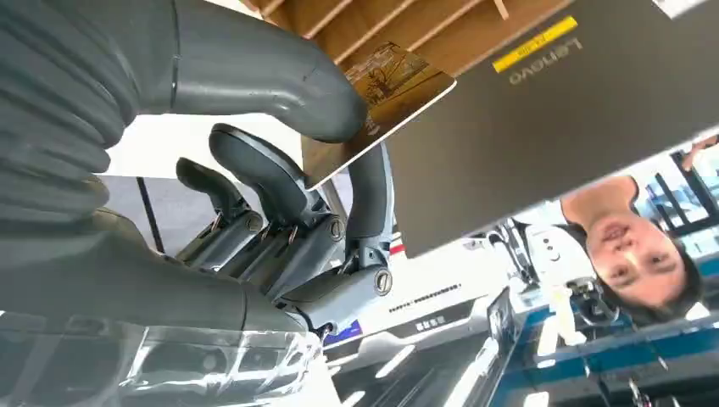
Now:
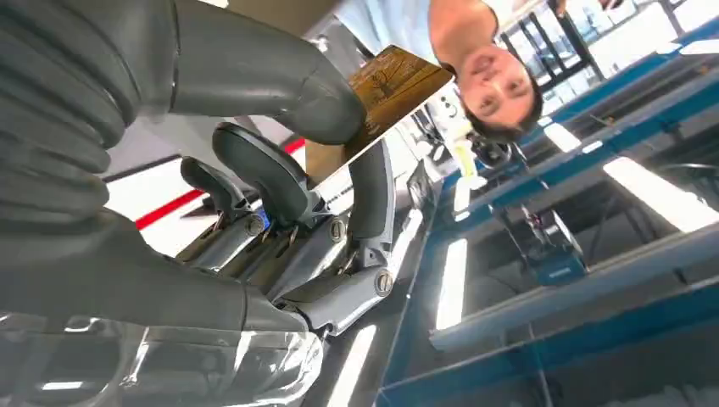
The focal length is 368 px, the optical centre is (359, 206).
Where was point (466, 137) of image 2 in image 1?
[567, 285]
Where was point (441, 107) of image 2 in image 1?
[541, 248]
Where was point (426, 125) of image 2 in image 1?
[523, 263]
